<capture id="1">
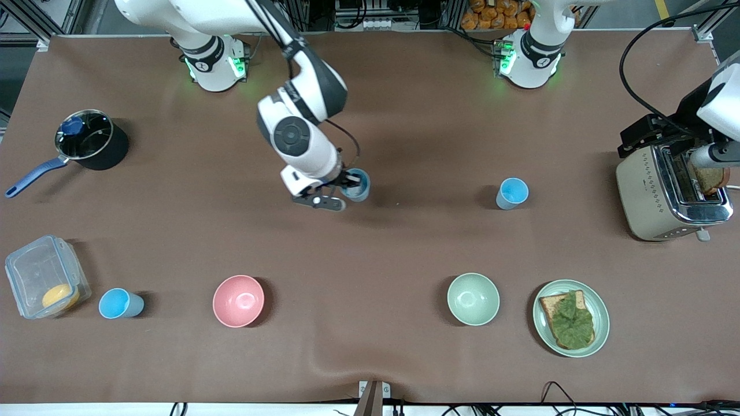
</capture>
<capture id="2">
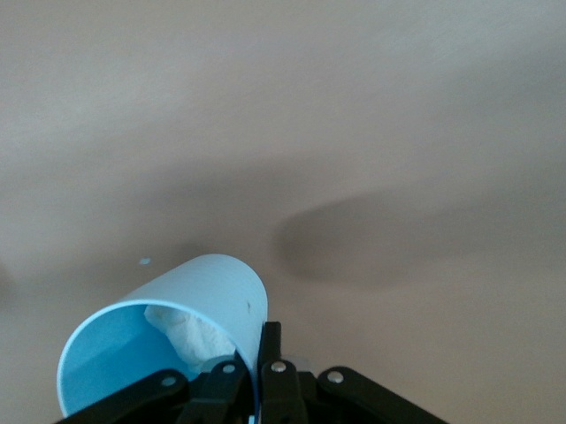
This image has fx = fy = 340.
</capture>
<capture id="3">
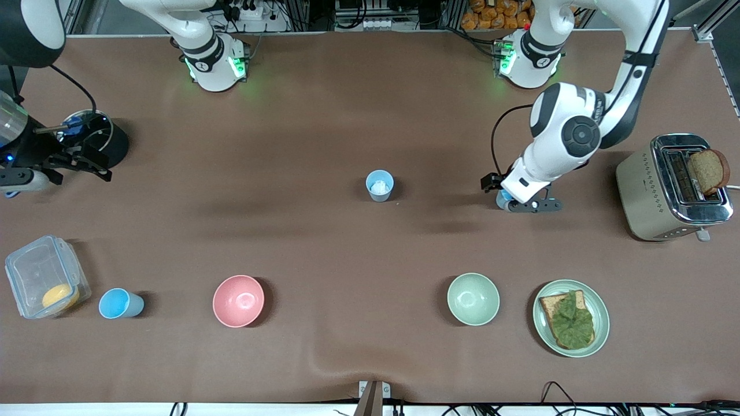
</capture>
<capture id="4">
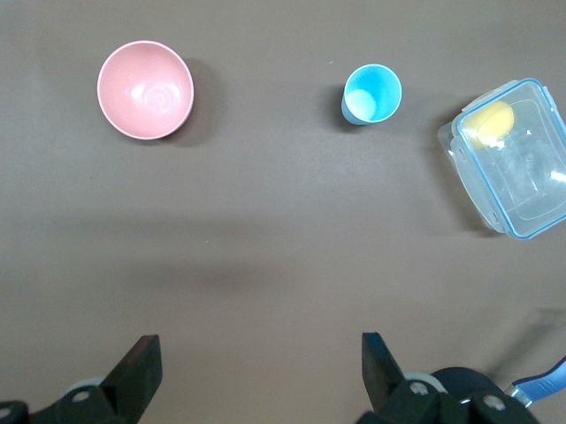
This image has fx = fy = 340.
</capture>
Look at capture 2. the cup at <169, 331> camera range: 0.19 m
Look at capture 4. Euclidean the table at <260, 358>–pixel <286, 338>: 0.06 m
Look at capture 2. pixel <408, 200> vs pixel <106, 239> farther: pixel <106, 239>
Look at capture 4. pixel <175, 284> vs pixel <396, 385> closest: pixel <396, 385>
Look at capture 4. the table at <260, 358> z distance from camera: 0.57 m
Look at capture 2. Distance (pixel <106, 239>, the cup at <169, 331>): 0.14 m
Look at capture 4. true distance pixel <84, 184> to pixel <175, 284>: 0.21 m
